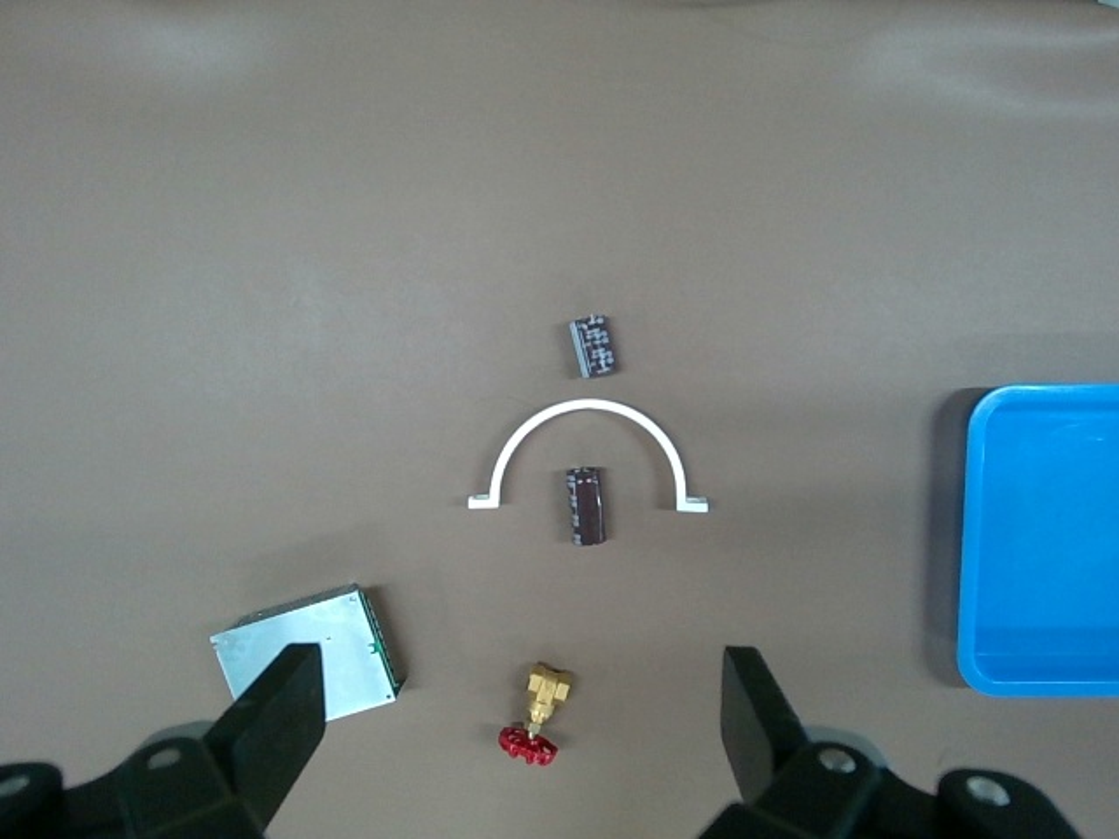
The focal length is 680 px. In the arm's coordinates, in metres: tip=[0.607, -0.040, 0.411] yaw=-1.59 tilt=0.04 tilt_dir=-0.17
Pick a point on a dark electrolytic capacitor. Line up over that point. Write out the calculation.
Dark electrolytic capacitor: pixel (584, 481)
Where the gripper would land: (551, 477)
Error right in the image ~ 0.028 m
Error up in the image ~ 0.000 m
Image right, in the arm's axes = (cos(yaw), sin(yaw)) = (cos(-1.59), sin(-1.59)) = (-0.019, -1.000)
Image up, in the arm's axes = (-sin(yaw), cos(yaw)) = (1.000, -0.019)
Move = error right * image right + error up * image up = 0.028 * (-0.019, -1.000) + 0.000 * (1.000, -0.019) = (-0.001, -0.028) m
Goal = tip + move = (0.607, -0.040) + (-0.001, -0.028) = (0.606, -0.068) m
Length of the move = sqrt((-0.001)**2 + (-0.028)**2) = 0.028 m
Lined up before moving (within 0.02 m)? 0.028 >= 0.02, so no
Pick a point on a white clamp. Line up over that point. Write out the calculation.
White clamp: pixel (479, 502)
Where the gripper would land: (551, 477)
Error right in the image ~ -0.059 m
Error up in the image ~ -0.017 m
Image right, in the arm's axes = (cos(yaw), sin(yaw)) = (cos(-1.59), sin(-1.59)) = (-0.019, -1.000)
Image up, in the arm's axes = (-sin(yaw), cos(yaw)) = (1.000, -0.019)
Move = error right * image right + error up * image up = -0.059 * (-0.019, -1.000) + (-0.017) * (1.000, -0.019) = (-0.016, 0.059) m
Goal = tip + move = (0.607, -0.040) + (-0.016, 0.059) = (0.591, 0.019) m
Length of the move = sqrt((-0.016)**2 + 0.059**2) = 0.061 m
Lined up before moving (within 0.02 m)? 0.061 >= 0.02, so no
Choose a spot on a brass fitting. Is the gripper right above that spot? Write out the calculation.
Brass fitting: pixel (549, 686)
Where the gripper would land: (551, 477)
Error right in the image ~ -0.004 m
Error up in the image ~ -0.176 m
Image right, in the arm's axes = (cos(yaw), sin(yaw)) = (cos(-1.59), sin(-1.59)) = (-0.019, -1.000)
Image up, in the arm's axes = (-sin(yaw), cos(yaw)) = (1.000, -0.019)
Move = error right * image right + error up * image up = -0.004 * (-0.019, -1.000) + (-0.176) * (1.000, -0.019) = (-0.176, 0.007) m
Goal = tip + move = (0.607, -0.040) + (-0.176, 0.007) = (0.431, -0.033) m
Length of the move = sqrt((-0.176)**2 + 0.007**2) = 0.176 m
Lined up (within 0.02 m)? 0.176 >= 0.02, so no
